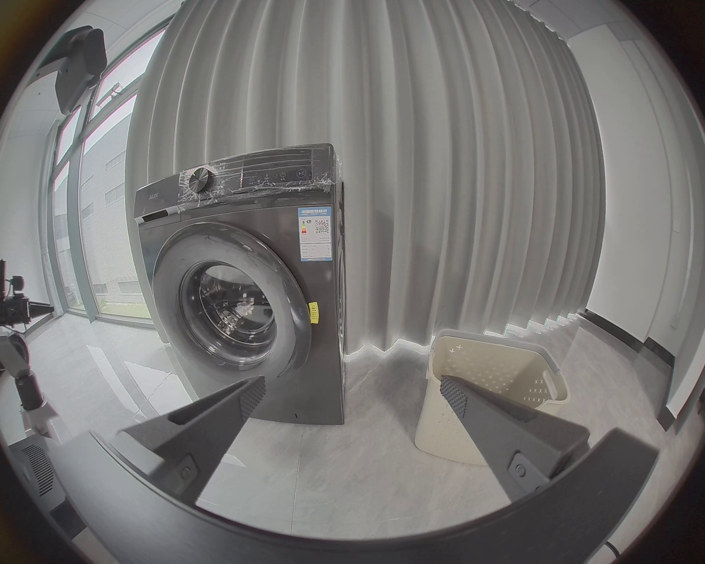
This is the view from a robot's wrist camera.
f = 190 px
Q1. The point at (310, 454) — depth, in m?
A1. The camera sees the point at (310, 454) at a depth of 0.476 metres.

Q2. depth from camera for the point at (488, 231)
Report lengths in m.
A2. The point at (488, 231) has a depth from the camera of 0.814 metres.

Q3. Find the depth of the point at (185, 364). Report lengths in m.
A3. From the lens, the point at (185, 364) is about 0.496 metres away.

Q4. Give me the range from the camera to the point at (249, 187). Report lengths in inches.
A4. The point at (249, 187) lies at roughly 12.9 inches from the camera.

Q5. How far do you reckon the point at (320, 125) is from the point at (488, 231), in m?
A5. The real-world distance between the point at (320, 125) and the point at (488, 231) is approximately 0.931 metres.

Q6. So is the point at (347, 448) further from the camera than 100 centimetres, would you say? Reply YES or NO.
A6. NO.

